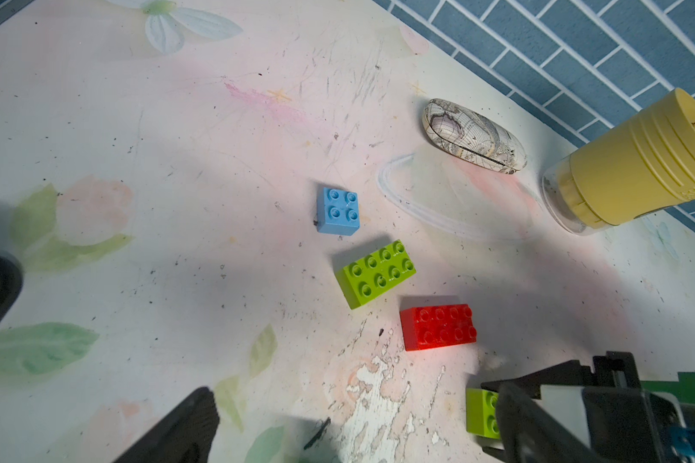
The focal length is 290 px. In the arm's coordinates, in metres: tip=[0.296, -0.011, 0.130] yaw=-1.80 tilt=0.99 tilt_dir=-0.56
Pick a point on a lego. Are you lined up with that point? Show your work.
Lego: at (375, 273)
Going straight down, the gripper lands at: (276, 381)
Gap right in the image ≈ 0.068 m
Gap up in the image ≈ 0.072 m
Image right, in the arm's axes = (cos(yaw), sin(yaw)) = (cos(-1.80), sin(-1.80)) = (-0.227, -0.974)
Image up, in the arm's axes = (-sin(yaw), cos(yaw)) = (0.974, -0.227)
Move = gap right × image right + gap up × image up = 0.068 × (-0.227, -0.974) + 0.072 × (0.974, -0.227) = (0.055, -0.083) m
New position = tip + move = (0.296, -0.011) + (0.055, -0.083) = (0.351, -0.094) m
Distance to move = √(0.055² + (-0.083)²) = 0.100 m
Lined up (within 0.02 m)? 0.100 ≥ 0.02, so no
